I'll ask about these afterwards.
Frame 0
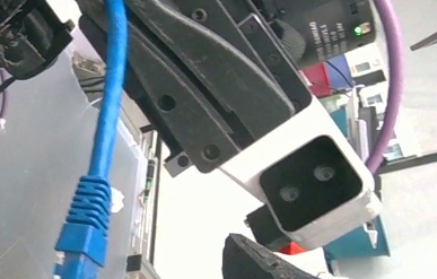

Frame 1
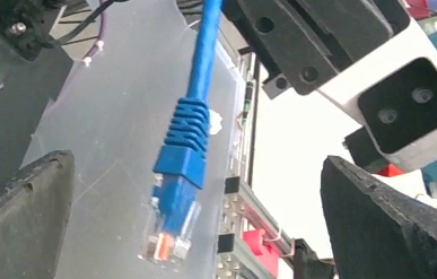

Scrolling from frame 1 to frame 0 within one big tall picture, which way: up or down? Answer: Up.
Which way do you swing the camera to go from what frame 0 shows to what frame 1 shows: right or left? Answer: Left.
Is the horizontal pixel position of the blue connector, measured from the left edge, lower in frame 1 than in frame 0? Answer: No.
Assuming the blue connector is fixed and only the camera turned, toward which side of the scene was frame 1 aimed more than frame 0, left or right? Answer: Left.
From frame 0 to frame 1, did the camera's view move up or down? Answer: Down.
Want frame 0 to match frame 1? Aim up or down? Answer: Down.
